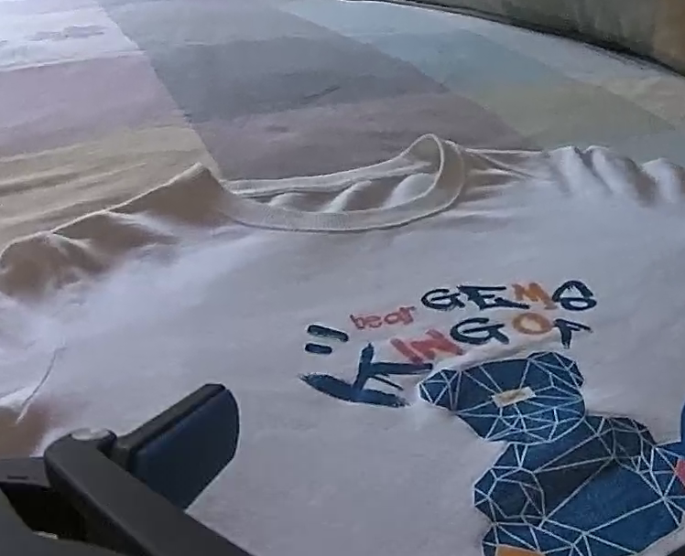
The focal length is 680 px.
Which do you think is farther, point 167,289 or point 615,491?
point 167,289

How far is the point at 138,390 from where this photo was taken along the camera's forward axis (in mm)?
256

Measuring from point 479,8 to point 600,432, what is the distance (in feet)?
2.650

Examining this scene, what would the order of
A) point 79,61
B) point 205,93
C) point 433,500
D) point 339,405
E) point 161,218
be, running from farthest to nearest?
point 79,61
point 205,93
point 161,218
point 339,405
point 433,500

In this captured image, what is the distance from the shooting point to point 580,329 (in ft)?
0.971

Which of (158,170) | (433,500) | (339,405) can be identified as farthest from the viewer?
(158,170)

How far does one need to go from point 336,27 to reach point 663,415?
68.1 centimetres

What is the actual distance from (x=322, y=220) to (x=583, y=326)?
149 mm

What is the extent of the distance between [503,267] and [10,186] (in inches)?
12.16

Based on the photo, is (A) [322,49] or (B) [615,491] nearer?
(B) [615,491]

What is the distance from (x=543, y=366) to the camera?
0.904ft

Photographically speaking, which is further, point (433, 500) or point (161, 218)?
point (161, 218)

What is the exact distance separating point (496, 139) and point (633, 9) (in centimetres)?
40.2

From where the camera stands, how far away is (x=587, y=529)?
0.668ft

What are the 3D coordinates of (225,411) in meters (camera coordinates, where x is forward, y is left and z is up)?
(0.136, 0.024, -0.027)

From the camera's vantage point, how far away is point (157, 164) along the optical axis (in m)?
0.430

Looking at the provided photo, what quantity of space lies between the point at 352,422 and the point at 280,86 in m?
0.397

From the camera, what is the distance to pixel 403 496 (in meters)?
0.219

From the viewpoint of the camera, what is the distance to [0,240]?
1.136 ft

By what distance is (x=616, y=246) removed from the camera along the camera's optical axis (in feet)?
1.178

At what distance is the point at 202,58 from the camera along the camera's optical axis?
648mm

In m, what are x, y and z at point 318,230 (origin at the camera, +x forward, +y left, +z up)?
(0.362, 0.013, 0.025)

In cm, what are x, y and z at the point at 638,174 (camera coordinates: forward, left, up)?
(43.6, -20.4, 7.1)
